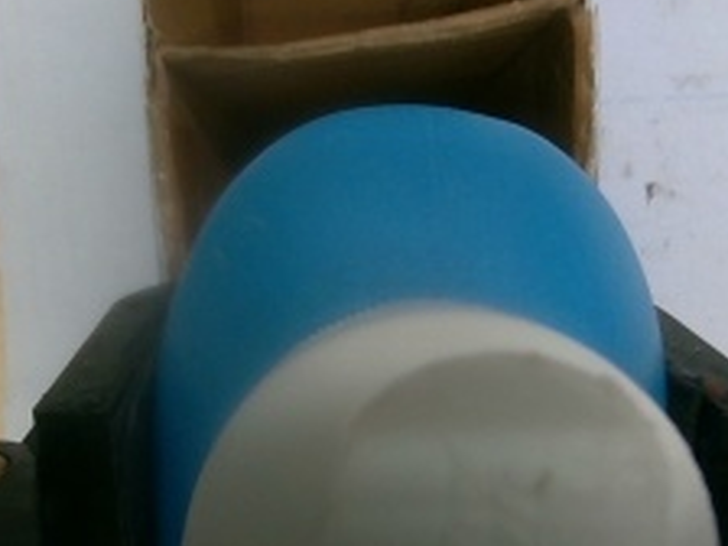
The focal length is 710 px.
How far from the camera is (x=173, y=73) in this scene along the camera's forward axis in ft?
0.541

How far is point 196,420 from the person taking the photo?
70mm

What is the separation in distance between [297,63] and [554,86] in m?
0.062

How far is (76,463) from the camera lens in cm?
6.8

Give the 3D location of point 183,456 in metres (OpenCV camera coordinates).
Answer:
(-0.019, 0.019, 0.071)

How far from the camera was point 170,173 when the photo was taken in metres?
0.160

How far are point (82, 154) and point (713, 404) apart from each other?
311 millimetres

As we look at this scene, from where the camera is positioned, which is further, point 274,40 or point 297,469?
point 274,40

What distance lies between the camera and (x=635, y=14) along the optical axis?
12.77 inches

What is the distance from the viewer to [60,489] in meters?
0.069

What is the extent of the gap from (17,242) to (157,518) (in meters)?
0.295

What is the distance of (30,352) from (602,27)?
30.8 centimetres

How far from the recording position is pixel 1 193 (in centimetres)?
32.8

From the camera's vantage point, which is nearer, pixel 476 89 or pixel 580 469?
pixel 580 469

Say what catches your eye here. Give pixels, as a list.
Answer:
- blue bottle [401, 271]

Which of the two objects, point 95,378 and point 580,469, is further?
point 95,378

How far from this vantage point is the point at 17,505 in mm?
61

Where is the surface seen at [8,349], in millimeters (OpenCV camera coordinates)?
(-176, 38, 335)
